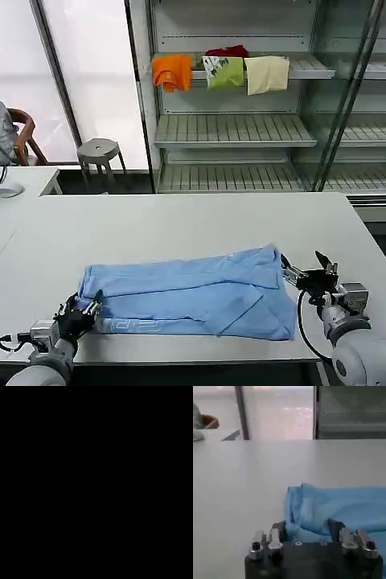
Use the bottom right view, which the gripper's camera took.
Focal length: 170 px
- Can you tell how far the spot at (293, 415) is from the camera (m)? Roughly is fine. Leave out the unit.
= 1.60
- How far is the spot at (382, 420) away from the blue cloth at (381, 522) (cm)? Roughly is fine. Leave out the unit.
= 106
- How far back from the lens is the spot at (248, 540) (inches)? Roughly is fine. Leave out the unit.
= 9
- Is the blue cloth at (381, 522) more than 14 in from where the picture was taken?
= No
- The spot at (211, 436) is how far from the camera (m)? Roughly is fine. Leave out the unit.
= 0.70
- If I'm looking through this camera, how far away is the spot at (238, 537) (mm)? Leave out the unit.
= 223
